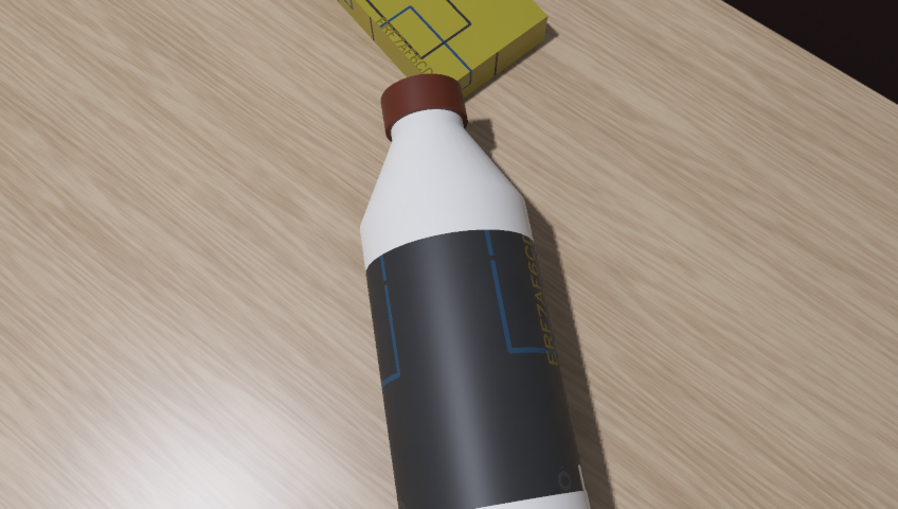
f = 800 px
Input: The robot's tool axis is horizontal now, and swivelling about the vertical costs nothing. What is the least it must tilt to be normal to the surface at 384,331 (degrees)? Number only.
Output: 30
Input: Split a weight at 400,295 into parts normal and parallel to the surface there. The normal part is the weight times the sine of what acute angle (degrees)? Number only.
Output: 51
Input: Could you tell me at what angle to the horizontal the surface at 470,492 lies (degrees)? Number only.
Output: 14
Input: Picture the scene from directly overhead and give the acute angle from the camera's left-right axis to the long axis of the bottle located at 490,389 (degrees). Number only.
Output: 81
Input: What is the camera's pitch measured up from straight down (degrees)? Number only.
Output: 19
